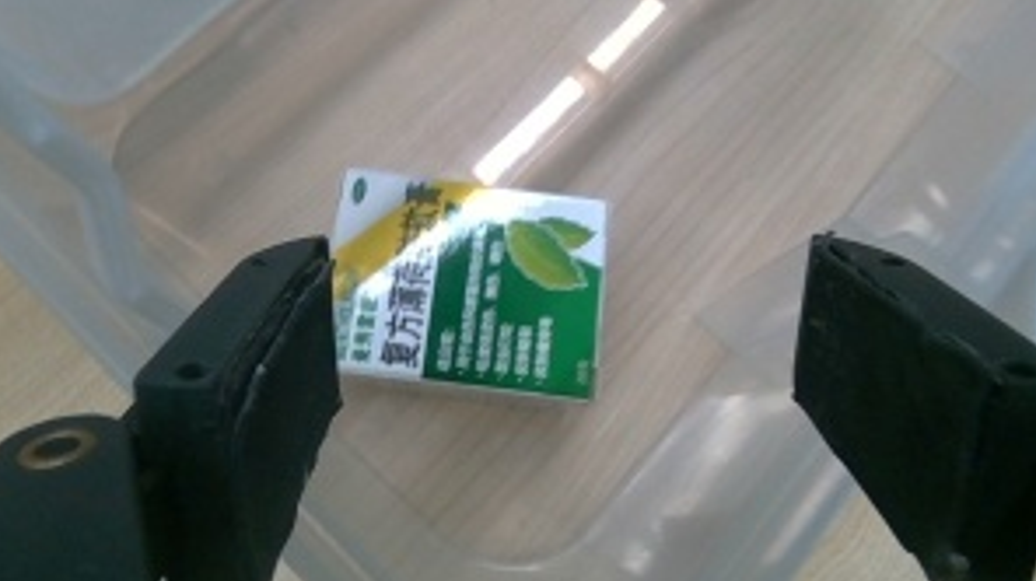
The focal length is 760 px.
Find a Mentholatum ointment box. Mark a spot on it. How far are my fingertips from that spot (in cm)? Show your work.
Where the fingertips would meet: at (559, 288), depth ~ 11.2 cm
Mentholatum ointment box: at (467, 257), depth ~ 16.5 cm
Ahead = object depth - fingertip depth = 16.5 - 11.2 = 5.3 cm
Right of the fingertips ~ -1.5 cm
Down from the fingertips ~ -0.4 cm
Distance = sqrt(ahead**2 + right**2 + down**2) = sqrt(5.3**2 + (-1.5)**2 + (-0.4)**2) = 5.5 cm
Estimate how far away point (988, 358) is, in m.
0.069
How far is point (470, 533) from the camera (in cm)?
19.5
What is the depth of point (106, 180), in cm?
21.6
